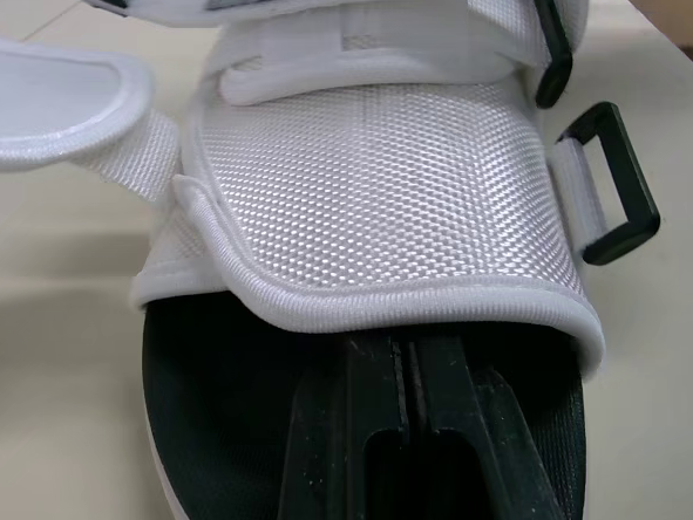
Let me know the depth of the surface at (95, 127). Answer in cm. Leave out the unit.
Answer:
9.5
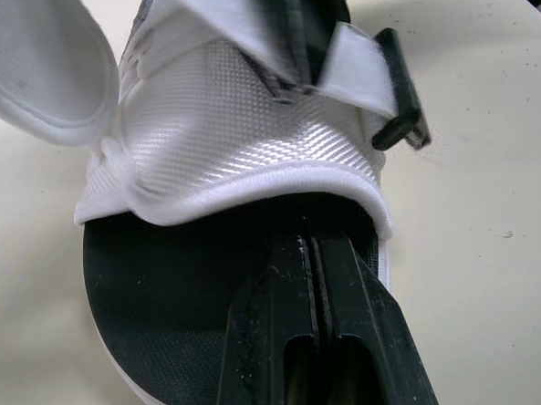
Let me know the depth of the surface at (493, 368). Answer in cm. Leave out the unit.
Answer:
9.8
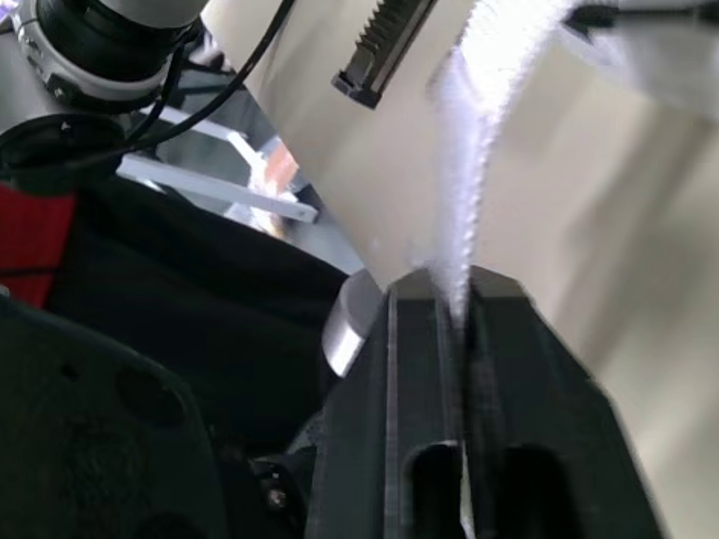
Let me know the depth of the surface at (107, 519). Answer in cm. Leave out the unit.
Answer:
17.4
